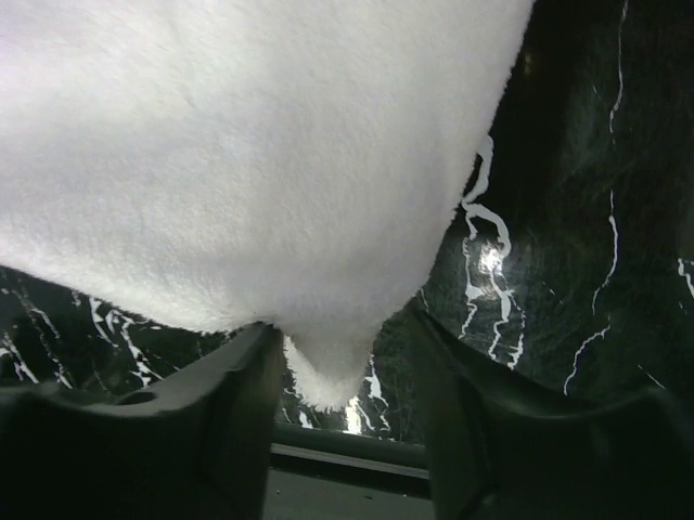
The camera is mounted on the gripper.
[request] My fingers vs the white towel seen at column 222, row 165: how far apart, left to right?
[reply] Looks like 4.2 cm left.
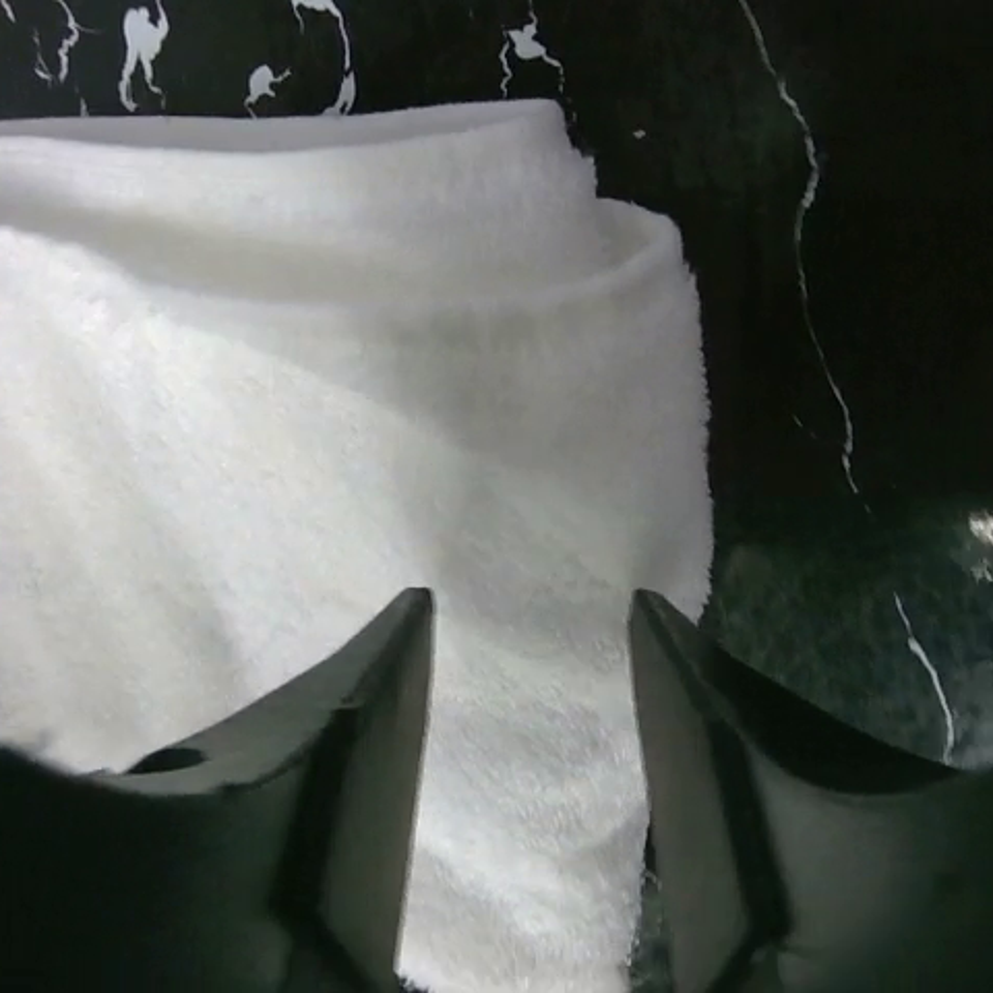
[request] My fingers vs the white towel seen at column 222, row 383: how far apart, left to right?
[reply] Looks like 6.1 cm left.
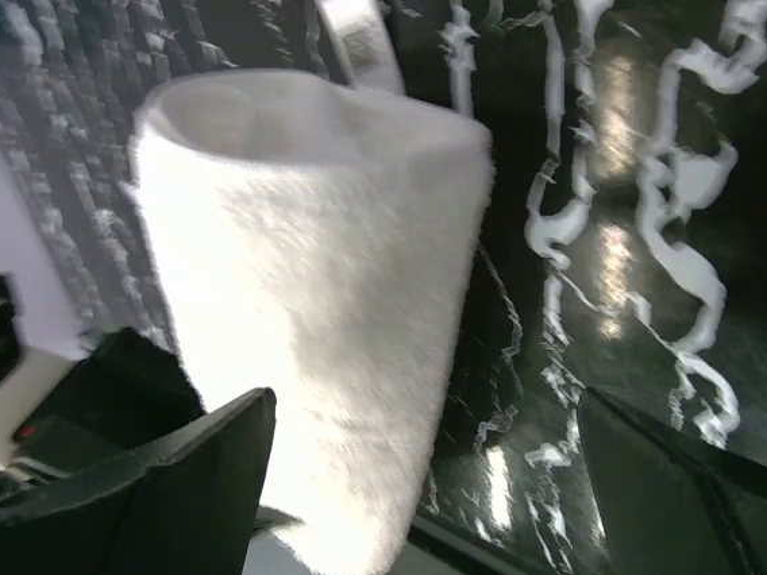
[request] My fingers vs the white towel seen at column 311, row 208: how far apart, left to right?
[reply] Looks like 2.9 cm left.
